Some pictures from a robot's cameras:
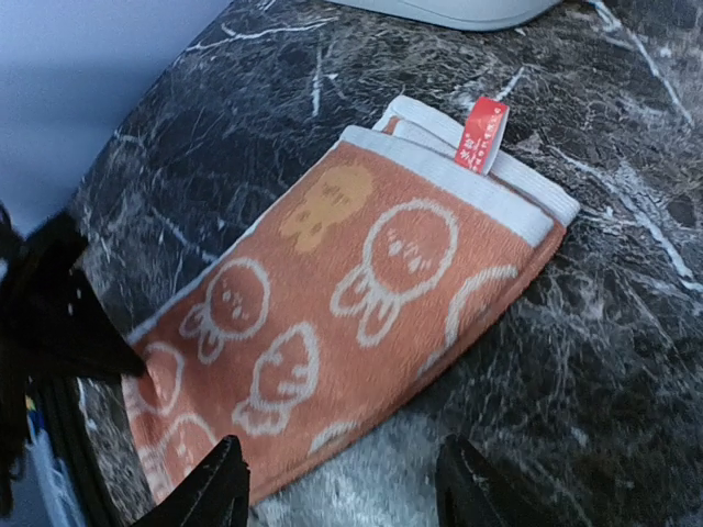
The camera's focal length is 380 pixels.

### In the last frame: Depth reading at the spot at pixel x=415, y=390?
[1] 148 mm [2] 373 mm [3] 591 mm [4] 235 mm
[1]

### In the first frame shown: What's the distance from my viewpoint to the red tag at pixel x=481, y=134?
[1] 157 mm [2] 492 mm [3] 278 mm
[1]

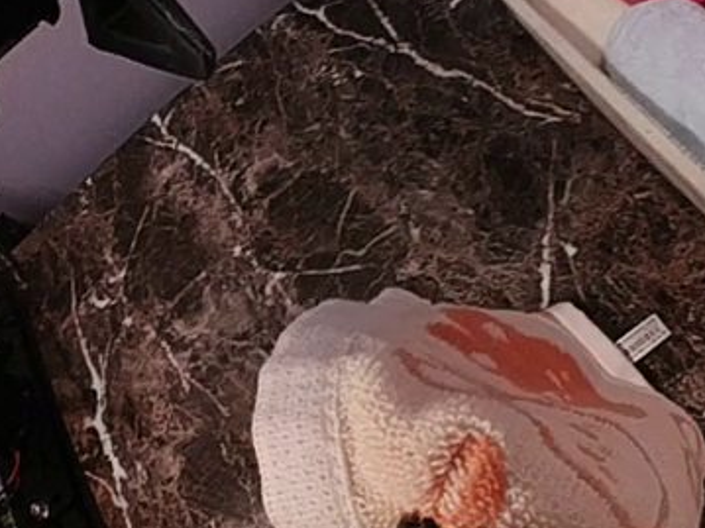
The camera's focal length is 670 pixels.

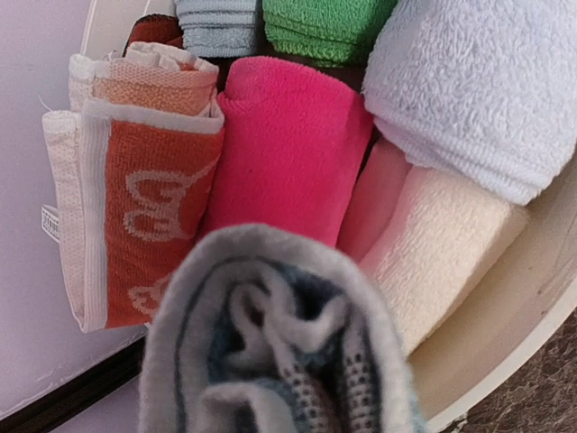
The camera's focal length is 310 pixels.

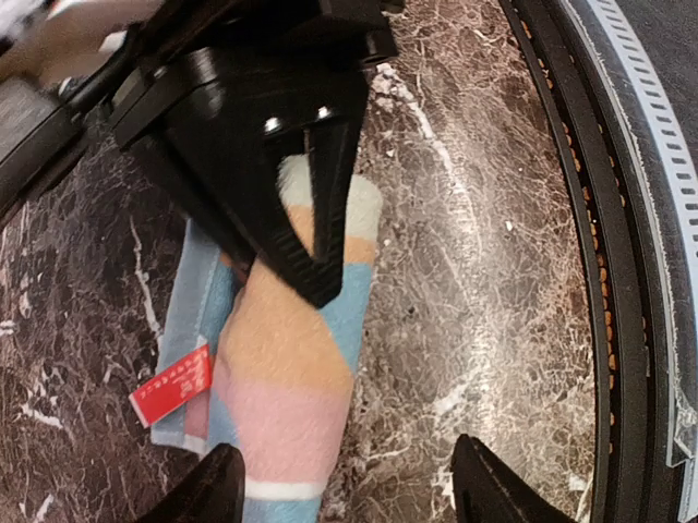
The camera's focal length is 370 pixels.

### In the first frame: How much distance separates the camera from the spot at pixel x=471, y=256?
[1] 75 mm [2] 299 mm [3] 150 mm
[3]

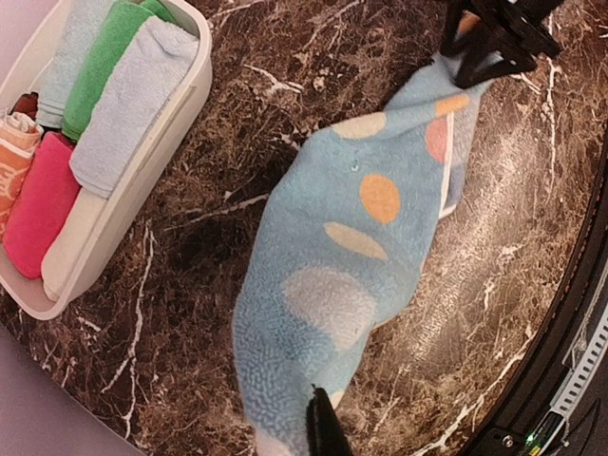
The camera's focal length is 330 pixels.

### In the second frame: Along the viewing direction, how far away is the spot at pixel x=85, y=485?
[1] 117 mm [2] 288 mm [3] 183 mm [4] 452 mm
[4]

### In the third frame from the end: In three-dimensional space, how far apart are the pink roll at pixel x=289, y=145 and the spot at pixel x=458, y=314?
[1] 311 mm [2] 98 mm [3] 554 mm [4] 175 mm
[2]

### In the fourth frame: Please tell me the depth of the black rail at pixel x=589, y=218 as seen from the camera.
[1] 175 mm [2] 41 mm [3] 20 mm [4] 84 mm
[1]

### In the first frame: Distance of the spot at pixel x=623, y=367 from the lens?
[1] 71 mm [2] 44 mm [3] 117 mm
[3]

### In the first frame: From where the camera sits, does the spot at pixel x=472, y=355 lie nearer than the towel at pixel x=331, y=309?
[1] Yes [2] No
[1]

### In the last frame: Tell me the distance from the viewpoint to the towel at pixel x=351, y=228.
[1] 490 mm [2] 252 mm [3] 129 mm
[2]

